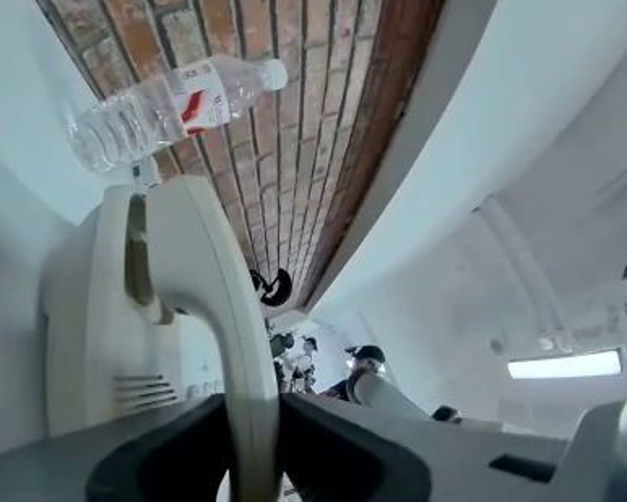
**Question:** How far off is the cream handset located at column 203, row 289 from whoever took this picture?
**Answer:** 0.080 meters

**Question:** depth of pixel column 192, row 252
**Answer:** 0.084 meters

**Question:** Is pixel column 346, row 212 nearer the camera than pixel column 114, row 85 is?
**Answer:** nope

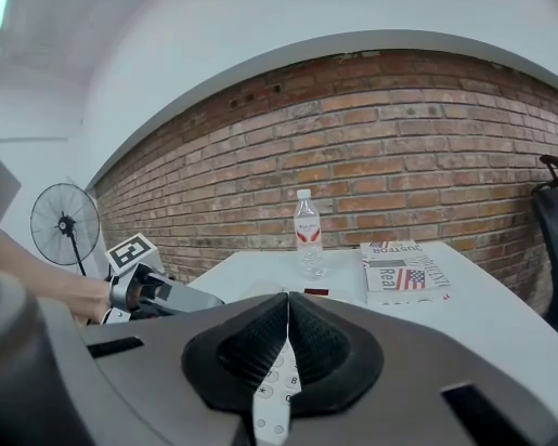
**Question:** How far off is pixel column 225, row 226 from whoever took this picture?
**Answer:** 0.723 meters

**Question:** depth of pixel column 226, row 100
**Answer:** 0.587 meters

**Question:** Is pixel column 242, row 128 nearer the camera than pixel column 348, row 68 is?
**Answer:** nope

